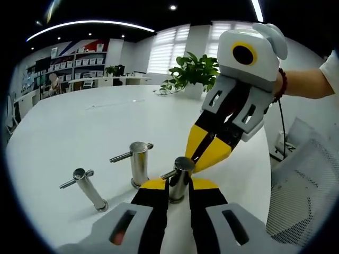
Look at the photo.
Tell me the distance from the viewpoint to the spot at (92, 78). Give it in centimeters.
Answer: 213.7 centimeters.
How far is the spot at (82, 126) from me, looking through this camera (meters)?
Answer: 0.222 meters.
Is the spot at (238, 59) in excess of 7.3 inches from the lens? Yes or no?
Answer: No.
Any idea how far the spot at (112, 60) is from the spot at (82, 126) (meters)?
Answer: 5.350 meters.
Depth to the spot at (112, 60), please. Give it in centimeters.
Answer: 367.8 centimeters.
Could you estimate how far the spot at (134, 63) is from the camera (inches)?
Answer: 171.1 inches.
